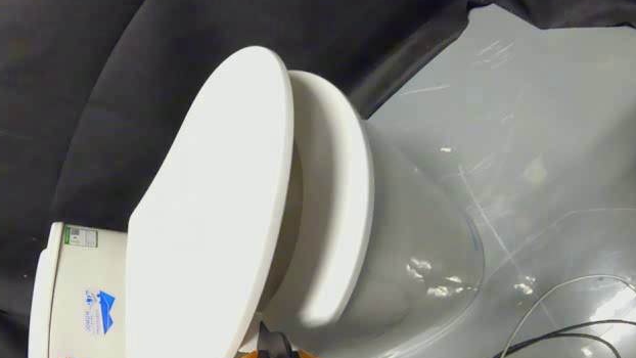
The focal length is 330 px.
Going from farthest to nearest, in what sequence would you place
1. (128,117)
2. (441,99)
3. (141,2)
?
(441,99)
(128,117)
(141,2)

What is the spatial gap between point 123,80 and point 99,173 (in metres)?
0.284

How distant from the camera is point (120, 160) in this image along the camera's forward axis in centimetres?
70.4

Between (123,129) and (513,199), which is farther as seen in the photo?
(123,129)

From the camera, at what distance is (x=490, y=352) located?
1.449ft

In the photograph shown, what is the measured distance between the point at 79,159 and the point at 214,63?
406 millimetres

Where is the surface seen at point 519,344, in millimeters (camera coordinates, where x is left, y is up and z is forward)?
(-346, -288, 414)

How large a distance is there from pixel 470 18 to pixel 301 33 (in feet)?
1.604

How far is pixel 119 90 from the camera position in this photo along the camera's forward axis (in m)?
0.595

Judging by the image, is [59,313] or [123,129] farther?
[123,129]

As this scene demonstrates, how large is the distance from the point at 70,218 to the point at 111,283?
441 mm

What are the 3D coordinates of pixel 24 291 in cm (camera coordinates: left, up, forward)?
(100.6, -40.3, 76.0)

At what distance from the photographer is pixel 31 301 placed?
78.9cm

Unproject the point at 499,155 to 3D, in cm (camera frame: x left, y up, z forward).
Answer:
(-35.3, 6.2, 58.7)

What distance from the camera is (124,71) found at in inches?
22.55

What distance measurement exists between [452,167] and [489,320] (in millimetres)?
344

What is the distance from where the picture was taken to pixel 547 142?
532mm

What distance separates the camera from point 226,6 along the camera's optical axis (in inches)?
22.37

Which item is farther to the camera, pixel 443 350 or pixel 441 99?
pixel 441 99

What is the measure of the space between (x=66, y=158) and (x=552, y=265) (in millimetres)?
1030

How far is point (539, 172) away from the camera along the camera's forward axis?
1.714 ft

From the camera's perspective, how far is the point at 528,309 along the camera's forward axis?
441 mm

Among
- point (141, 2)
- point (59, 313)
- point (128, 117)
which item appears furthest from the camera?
point (128, 117)
